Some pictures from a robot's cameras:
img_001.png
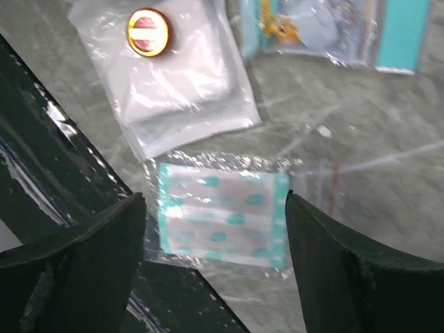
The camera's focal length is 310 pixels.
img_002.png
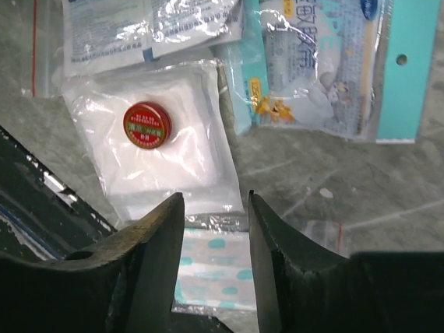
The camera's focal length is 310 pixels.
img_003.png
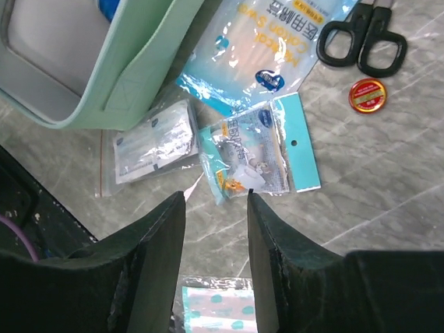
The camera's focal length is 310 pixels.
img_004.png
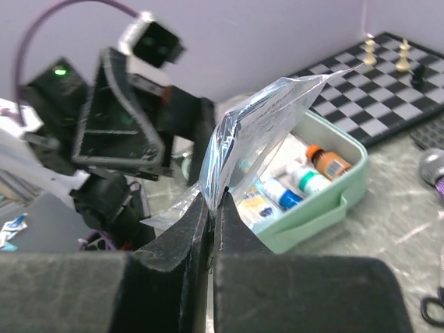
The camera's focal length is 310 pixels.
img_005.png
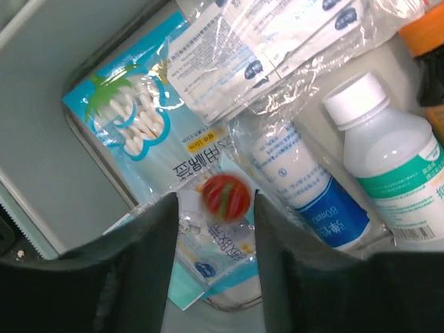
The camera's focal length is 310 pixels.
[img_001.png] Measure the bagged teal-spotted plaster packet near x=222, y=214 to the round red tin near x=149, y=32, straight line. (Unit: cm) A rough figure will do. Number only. 12
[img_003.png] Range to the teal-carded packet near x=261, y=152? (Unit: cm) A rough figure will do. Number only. 25
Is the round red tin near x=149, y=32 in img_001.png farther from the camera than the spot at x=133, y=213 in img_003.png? no
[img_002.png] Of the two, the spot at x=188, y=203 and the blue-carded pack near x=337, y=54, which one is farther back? spot at x=188, y=203
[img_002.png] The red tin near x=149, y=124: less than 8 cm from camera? no
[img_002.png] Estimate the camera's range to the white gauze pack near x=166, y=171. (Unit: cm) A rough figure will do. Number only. 18
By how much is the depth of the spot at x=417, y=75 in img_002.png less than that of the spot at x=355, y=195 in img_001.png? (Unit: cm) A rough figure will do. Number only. 5
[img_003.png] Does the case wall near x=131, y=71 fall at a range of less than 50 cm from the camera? yes
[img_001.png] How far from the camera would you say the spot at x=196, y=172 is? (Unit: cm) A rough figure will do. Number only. 21
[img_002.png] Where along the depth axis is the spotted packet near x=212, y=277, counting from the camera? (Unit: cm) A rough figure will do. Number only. 22
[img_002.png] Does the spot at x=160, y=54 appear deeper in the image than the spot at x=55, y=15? no
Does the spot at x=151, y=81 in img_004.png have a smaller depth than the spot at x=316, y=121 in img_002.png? no
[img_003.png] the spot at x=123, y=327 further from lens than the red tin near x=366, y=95 no
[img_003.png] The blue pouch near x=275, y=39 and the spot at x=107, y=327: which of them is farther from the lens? blue pouch near x=275, y=39
